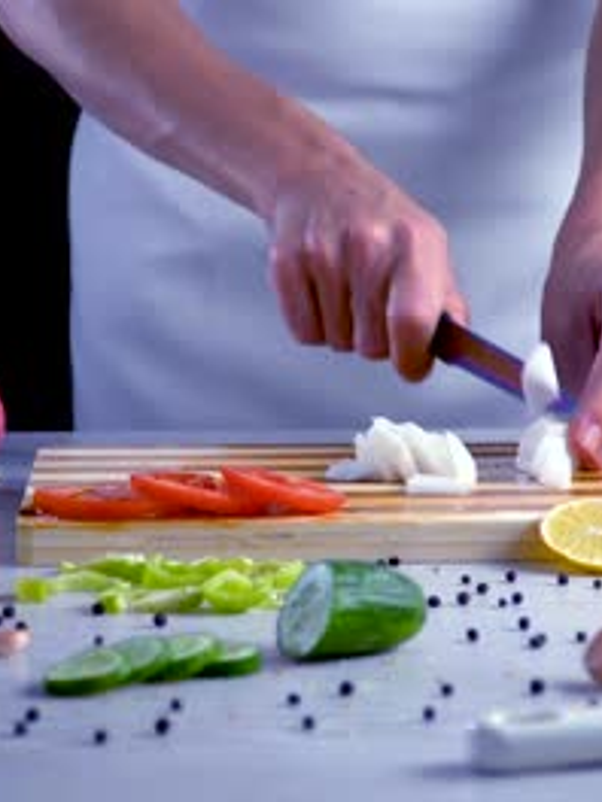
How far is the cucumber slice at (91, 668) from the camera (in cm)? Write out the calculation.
Endpoints: (41, 684), (129, 664)
True size ≈ 5.5 cm
Size in the image = sqrt((129 - 41)^2 + (684 - 664)^2) = 90 px
Focal length ≈ 2900 px
Depth = focal length * true size / size in the image = 2900 * 5.5 / 90 = 177.2 cm
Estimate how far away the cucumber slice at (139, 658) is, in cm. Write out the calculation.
Endpoints: (110, 647), (167, 647)
True size ≈ 3.6 cm
Size in the image = 167 - 110 = 57 px
Depth = focal length * true size / size in the image = 2900 * 3.6 / 57 = 183.2 cm
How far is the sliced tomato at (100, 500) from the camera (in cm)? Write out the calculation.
Endpoints: (34, 511), (166, 506)
True size ≈ 10.5 cm
Size in the image = sqrt((166 - 34)^2 + (511 - 506)^2) = 132 px
Depth = focal length * true size / size in the image = 2900 * 10.5 / 132 = 230.7 cm
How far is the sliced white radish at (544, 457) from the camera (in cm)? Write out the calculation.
Endpoints: (547, 416), (547, 488)
True size ≈ 6.1 cm
Size in the image = 488 - 416 = 72 px
Depth = focal length * true size / size in the image = 2900 * 6.1 / 72 = 245.7 cm
